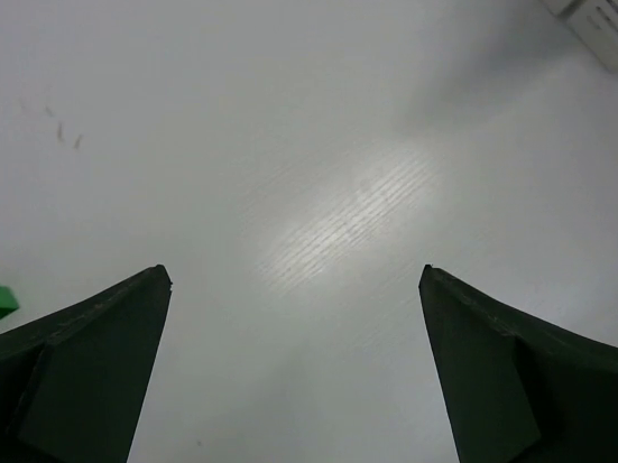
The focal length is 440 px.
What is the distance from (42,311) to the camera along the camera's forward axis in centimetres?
33.4

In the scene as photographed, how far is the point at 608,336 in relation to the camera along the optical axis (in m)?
0.39

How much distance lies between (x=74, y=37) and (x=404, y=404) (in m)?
0.42

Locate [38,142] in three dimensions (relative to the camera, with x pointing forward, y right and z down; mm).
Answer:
(360, -223, -73)

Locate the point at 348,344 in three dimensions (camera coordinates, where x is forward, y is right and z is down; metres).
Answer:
(0.359, 0.032, 0.092)

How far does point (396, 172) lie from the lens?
397mm

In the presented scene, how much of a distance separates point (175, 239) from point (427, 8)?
33.8 cm

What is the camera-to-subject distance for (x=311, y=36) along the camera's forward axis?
0.41 metres

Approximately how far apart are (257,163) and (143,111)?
0.11m

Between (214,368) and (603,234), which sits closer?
(214,368)

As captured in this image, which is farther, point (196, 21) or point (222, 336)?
point (196, 21)

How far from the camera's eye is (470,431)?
106mm

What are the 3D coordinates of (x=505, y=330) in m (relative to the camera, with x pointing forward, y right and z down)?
(0.090, 0.040, 0.020)

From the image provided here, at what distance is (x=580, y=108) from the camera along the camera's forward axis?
43.9cm

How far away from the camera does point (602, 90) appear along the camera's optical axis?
0.45 metres

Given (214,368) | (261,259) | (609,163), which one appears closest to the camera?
(214,368)

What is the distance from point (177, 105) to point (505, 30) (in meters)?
0.34

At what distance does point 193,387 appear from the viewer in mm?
337

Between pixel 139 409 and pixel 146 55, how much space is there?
0.35 m

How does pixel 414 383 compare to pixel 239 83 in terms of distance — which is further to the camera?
pixel 239 83

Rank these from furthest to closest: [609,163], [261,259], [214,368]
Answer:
[609,163] → [261,259] → [214,368]

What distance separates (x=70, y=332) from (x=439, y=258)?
33.6 cm

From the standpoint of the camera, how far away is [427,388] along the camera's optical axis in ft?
1.18
